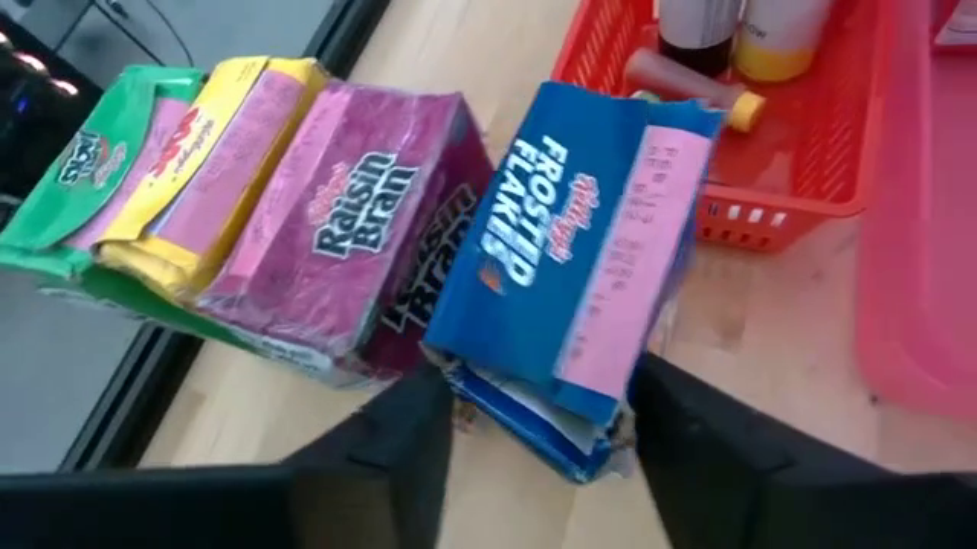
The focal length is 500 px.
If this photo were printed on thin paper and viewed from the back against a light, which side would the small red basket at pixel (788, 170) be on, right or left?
left
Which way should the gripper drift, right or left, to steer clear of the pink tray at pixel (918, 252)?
left
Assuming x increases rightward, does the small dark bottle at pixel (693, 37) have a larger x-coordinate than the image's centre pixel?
yes
